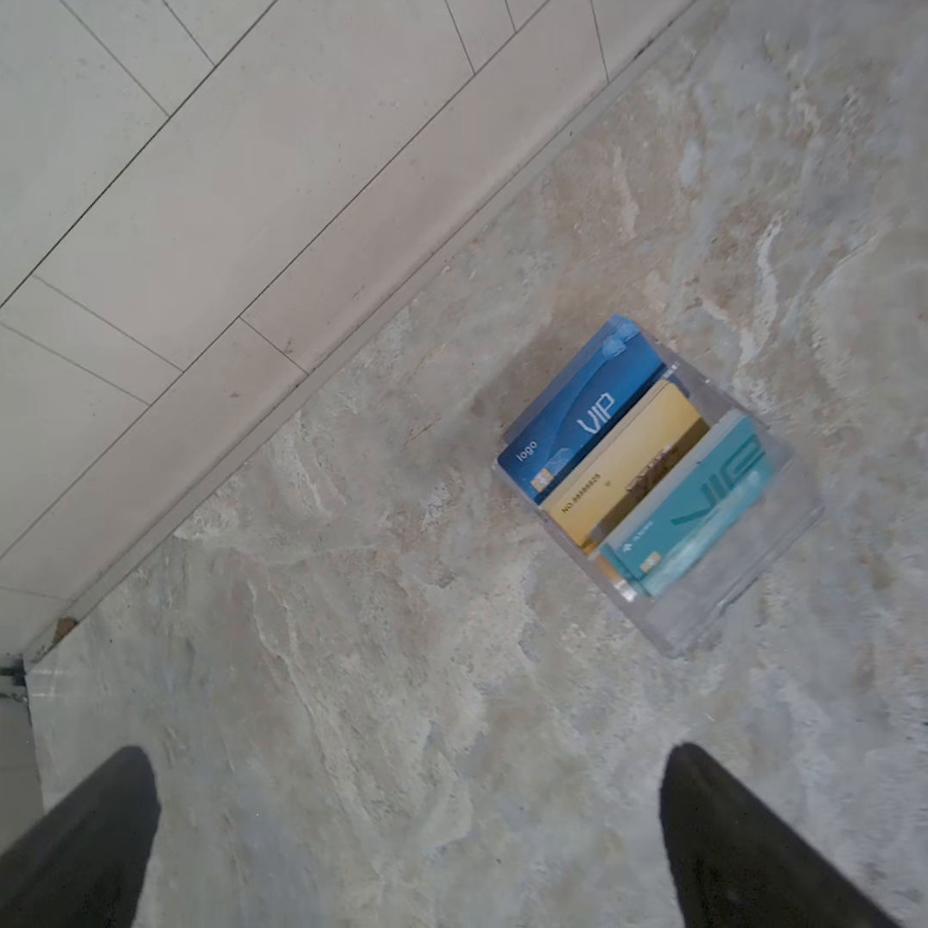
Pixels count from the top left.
For someone facing the lens head-on, which arm, right or left, would have to reach across their body to touch the blue credit card located at (x=610, y=375)?
=> right
After giving the photo a quarter turn to the left, is the gripper above or below the blue credit card located at (x=610, y=375)?
=> below
